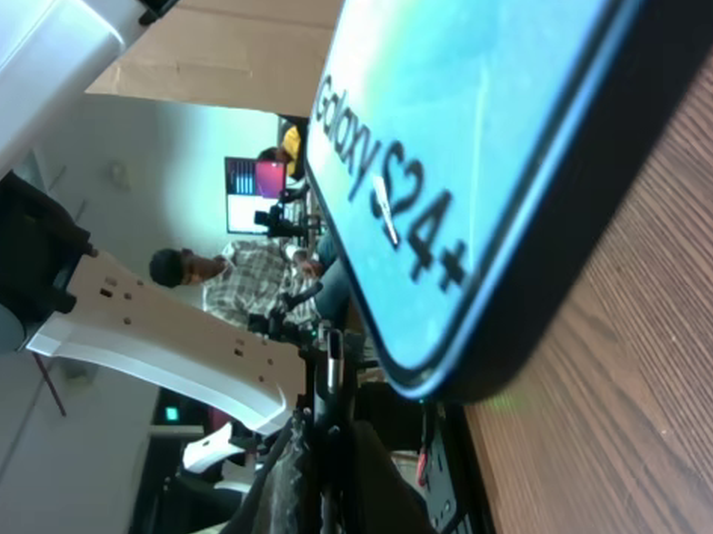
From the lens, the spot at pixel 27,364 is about 3.45 m away.
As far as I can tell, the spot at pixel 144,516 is 3.38 m from the camera.
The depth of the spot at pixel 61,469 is 3.27 m.
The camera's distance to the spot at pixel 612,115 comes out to 0.03 m.
